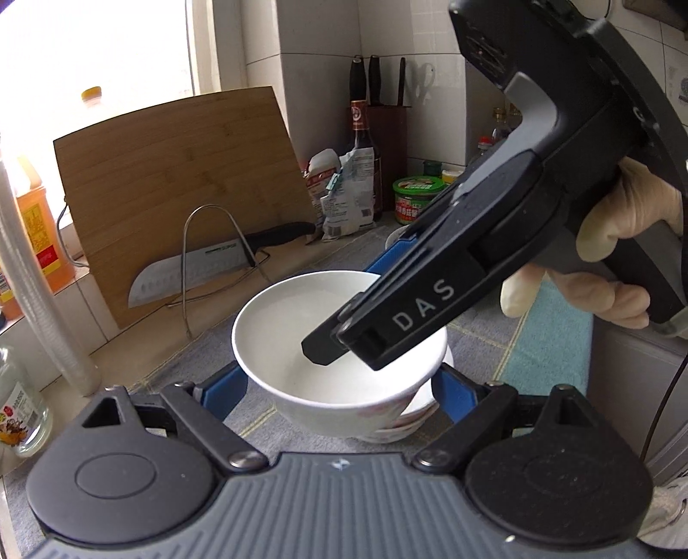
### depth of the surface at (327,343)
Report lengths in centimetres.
Approximately 13.0 centimetres.

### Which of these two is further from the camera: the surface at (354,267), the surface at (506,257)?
The surface at (354,267).

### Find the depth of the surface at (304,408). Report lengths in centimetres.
Approximately 11.6 centimetres.

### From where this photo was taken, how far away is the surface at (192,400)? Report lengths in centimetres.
Approximately 8.6 centimetres.

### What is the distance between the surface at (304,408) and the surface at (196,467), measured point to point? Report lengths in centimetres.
Approximately 6.6 centimetres.

